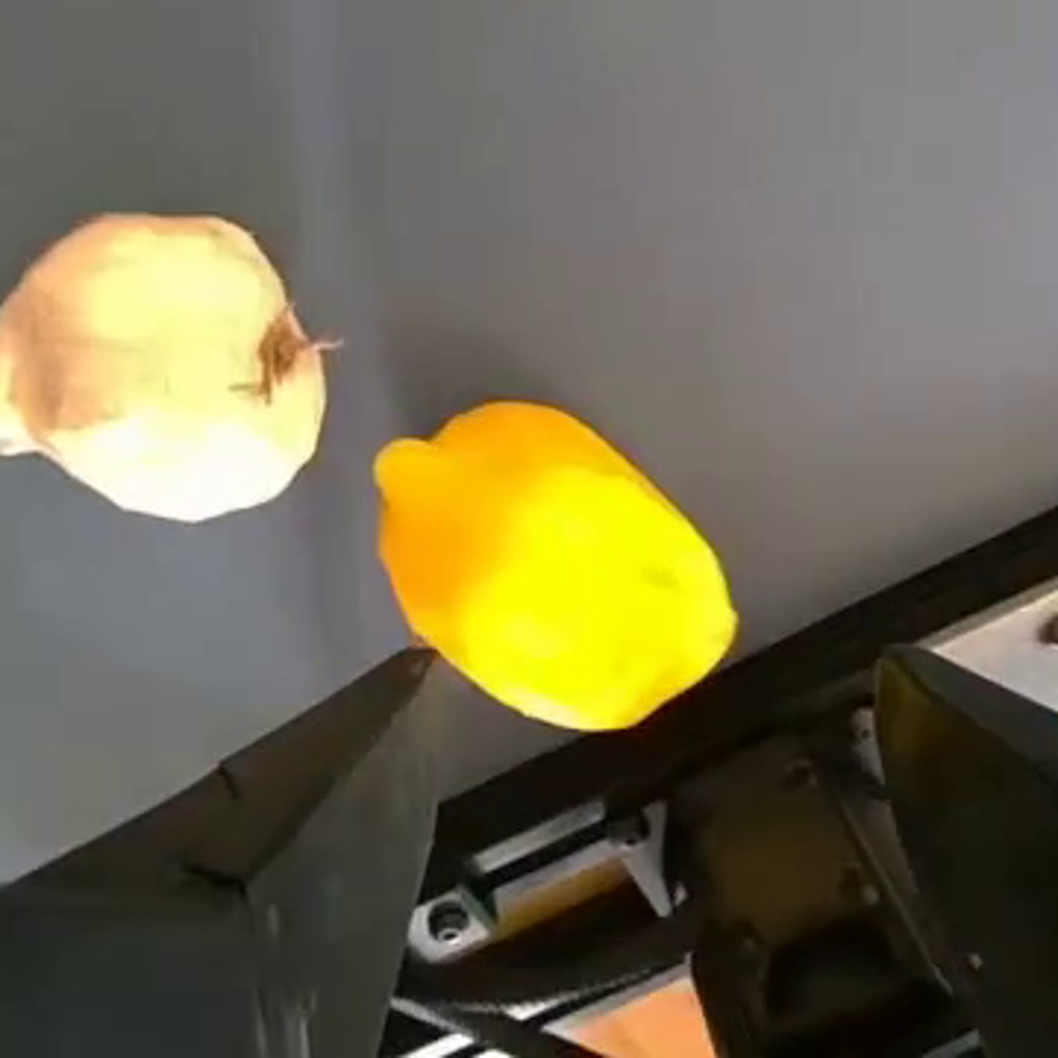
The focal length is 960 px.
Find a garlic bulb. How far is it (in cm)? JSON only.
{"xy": [139, 371], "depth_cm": 12.2}
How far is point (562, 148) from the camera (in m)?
0.151
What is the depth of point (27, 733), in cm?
19.1
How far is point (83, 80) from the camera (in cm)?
13.8
